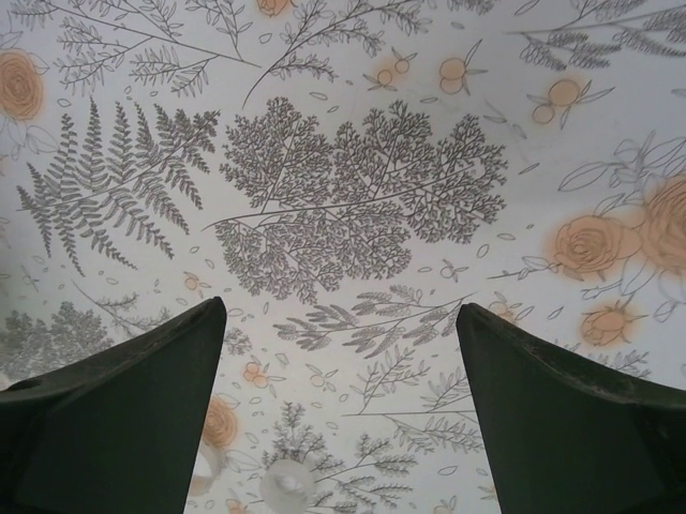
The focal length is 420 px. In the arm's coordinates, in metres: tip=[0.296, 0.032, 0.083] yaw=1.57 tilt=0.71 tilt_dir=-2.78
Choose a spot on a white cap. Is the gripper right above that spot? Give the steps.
White cap: pixel (287, 484)
Going straight down, the gripper lands at: (382, 264)
Gap right in the image ≈ -0.059 m
Gap up in the image ≈ -0.150 m
Image right, in the arm's axes = (cos(yaw), sin(yaw)) = (cos(1.57), sin(1.57)) = (0.001, 1.000)
Image up, in the arm's axes = (-sin(yaw), cos(yaw)) = (-1.000, 0.001)
Move = gap right × image right + gap up × image up = -0.059 × (0.001, 1.000) + (-0.150) × (-1.000, 0.001) = (0.150, -0.059) m
Target = tip + move = (0.296, 0.032) + (0.150, -0.059) = (0.446, -0.027) m
Distance to move = √(0.150² + (-0.059)²) = 0.161 m
Lined up (within 0.02 m)? 0.161 ≥ 0.02, so no
